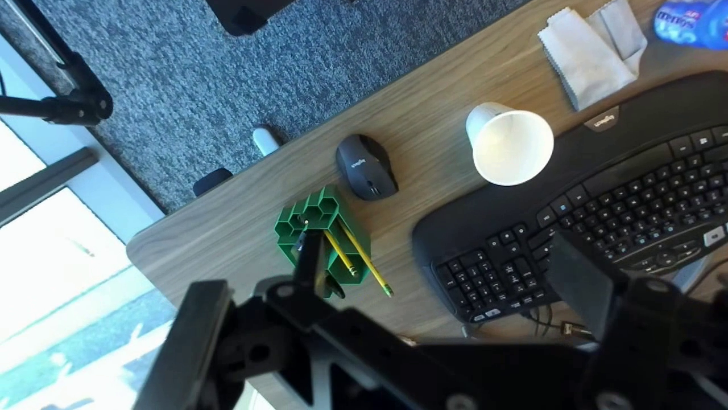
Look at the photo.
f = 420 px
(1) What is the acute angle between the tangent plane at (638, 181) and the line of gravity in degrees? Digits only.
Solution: 86
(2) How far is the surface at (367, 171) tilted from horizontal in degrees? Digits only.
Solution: 5
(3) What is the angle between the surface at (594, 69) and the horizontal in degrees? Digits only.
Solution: 9
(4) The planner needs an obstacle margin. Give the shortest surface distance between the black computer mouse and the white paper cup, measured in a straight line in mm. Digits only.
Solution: 103
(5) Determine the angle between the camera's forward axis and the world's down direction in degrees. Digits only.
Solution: 25
